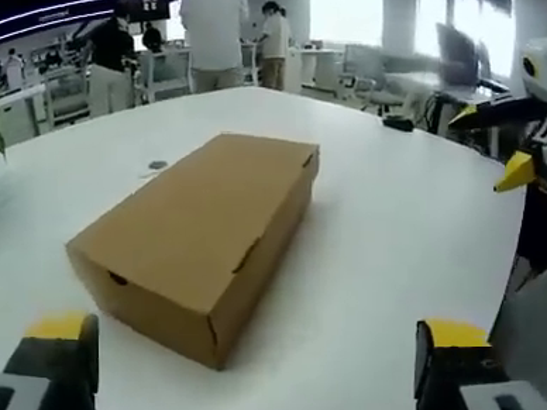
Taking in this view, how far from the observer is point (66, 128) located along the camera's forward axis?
0.812 m

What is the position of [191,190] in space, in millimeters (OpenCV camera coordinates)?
(-84, -14, 297)

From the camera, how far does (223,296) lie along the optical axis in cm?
18.8

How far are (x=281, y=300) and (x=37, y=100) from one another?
321.2cm

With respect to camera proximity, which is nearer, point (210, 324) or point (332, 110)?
point (210, 324)

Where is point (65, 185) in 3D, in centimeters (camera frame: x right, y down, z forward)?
(-41.4, -3.2, 48.9)

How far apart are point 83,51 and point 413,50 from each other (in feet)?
13.760

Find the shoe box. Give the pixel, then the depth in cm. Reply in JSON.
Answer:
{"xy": [198, 238], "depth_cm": 23.3}

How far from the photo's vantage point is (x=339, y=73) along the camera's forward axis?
13.680ft

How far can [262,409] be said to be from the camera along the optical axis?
0.639ft

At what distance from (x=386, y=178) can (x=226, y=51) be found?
1.740 m

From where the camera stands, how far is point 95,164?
0.572 m

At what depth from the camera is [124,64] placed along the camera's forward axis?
2239 millimetres

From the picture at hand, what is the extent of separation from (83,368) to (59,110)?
307.6cm

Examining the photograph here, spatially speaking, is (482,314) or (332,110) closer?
(482,314)

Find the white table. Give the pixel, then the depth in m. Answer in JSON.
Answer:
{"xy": [386, 226], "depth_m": 0.401}

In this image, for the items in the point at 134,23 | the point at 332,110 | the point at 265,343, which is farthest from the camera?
the point at 134,23

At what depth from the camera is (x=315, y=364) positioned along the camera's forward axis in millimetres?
231

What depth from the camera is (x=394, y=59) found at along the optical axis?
371.4cm
